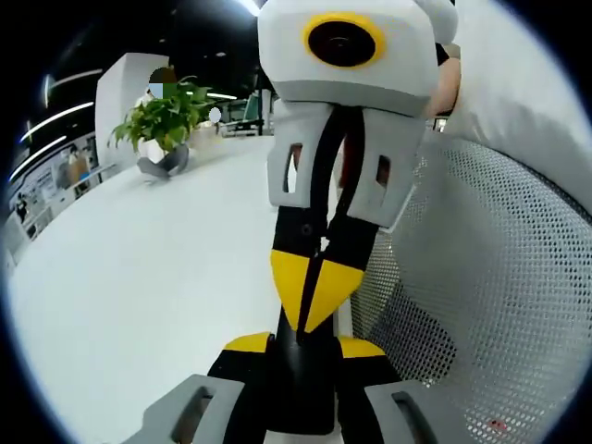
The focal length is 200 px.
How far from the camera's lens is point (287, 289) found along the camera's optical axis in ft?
0.331

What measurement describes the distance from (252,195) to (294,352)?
0.285 meters

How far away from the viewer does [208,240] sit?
21.3 centimetres

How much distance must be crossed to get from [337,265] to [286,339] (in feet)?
0.180

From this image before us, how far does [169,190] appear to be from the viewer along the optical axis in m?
0.357

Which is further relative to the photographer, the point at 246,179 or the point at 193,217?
the point at 246,179

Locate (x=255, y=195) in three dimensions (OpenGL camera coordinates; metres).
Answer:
(-0.089, 0.076, -0.329)

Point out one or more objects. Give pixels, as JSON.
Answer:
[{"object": "white worktop", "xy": [139, 277]}]

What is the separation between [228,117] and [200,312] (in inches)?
246.08

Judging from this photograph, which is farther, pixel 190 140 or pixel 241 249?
pixel 190 140

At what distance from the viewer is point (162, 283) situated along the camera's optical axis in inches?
5.95

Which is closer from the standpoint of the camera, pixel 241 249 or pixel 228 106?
pixel 241 249

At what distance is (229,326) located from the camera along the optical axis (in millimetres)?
129

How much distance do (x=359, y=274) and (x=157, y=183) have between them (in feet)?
1.851

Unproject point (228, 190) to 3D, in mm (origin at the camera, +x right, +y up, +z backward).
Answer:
(-150, 95, -348)

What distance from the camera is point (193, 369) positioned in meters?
0.094

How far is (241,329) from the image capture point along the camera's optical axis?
0.128m

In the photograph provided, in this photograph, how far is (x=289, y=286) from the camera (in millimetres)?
100
